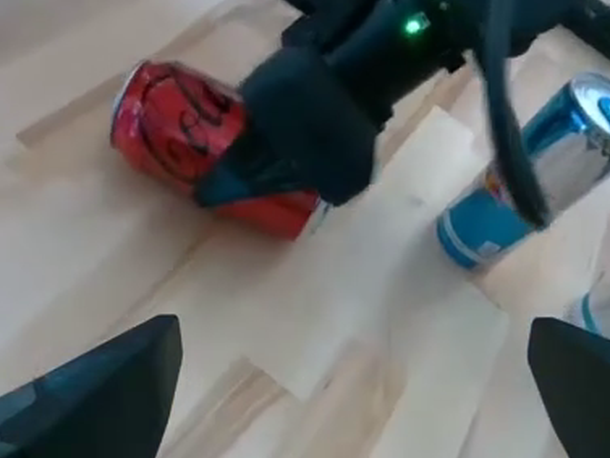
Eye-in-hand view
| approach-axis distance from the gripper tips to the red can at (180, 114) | 7.6 inches |
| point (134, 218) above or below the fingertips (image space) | Above |
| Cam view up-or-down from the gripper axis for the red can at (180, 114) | Up |
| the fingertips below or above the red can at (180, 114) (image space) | Below |
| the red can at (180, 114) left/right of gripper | Left |
